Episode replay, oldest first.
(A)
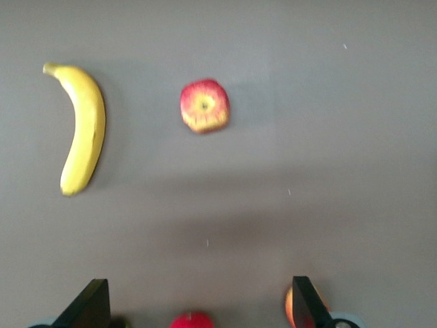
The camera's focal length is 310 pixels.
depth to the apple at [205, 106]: 0.404 m.
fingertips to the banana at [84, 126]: 0.348 m.
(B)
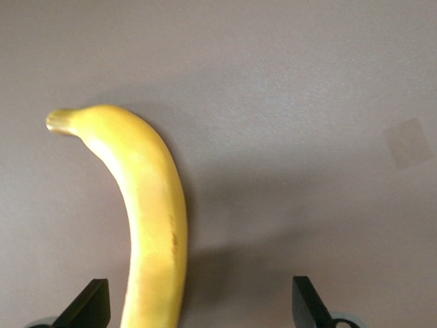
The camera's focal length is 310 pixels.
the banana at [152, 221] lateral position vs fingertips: 0.035 m to the left.
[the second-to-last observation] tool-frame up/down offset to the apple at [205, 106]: 0.119 m up.
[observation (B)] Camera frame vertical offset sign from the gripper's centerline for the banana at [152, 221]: Up.
